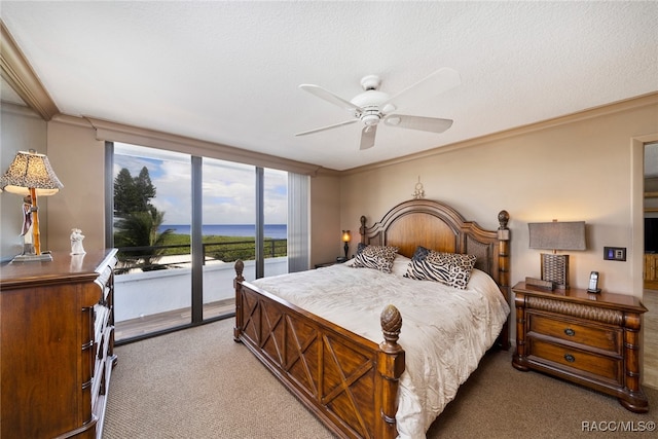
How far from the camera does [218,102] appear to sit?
2.33 meters

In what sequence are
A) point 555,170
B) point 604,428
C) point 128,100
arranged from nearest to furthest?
1. point 604,428
2. point 128,100
3. point 555,170

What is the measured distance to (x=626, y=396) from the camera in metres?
1.98

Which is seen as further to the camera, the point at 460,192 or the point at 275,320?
the point at 460,192

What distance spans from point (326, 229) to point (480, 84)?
3627 millimetres

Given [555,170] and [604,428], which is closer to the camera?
[604,428]

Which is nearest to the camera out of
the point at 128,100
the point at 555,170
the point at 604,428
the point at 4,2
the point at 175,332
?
the point at 4,2

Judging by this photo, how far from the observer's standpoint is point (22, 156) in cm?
157

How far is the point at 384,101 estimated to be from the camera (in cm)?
181

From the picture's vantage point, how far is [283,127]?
9.66ft

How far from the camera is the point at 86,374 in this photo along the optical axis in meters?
1.38

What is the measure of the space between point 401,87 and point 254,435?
2785 millimetres

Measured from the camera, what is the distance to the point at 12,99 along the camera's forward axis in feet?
6.23

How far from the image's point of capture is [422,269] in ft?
10.3

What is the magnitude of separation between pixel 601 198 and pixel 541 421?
2109mm

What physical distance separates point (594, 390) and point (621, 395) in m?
0.20

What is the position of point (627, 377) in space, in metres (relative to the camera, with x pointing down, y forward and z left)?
(1.24, 1.99, -2.34)

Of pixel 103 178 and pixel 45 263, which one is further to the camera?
pixel 103 178

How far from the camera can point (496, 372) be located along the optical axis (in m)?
2.50

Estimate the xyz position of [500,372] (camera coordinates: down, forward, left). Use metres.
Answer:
(1.50, 2.49, -1.68)

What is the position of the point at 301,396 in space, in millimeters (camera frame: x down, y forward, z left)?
(1438, 2066, 222)

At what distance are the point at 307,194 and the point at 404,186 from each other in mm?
1803

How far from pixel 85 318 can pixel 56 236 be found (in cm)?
204
